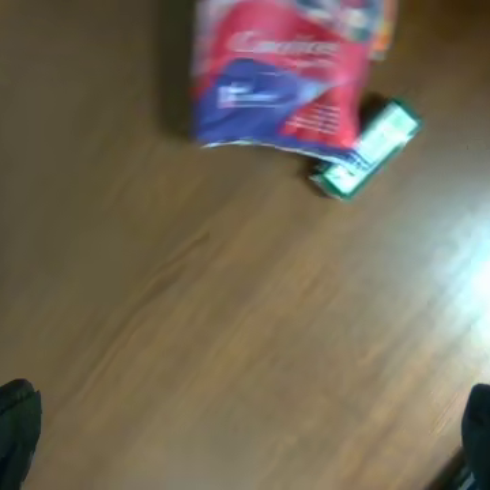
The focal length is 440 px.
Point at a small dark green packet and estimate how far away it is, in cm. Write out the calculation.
Location: (342, 176)
Opposite edges: (323, 191), (407, 110)
Span in the image = sqrt((407 - 323)^2 + (191 - 110)^2) = 117 px
Physical span: about 9.6 cm
Depth = focal length * physical span / span in the image = 440 * 9.6 / 117 = 36.1 cm
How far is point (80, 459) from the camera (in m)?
0.429
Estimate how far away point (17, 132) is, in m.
0.412
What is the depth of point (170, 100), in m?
0.405
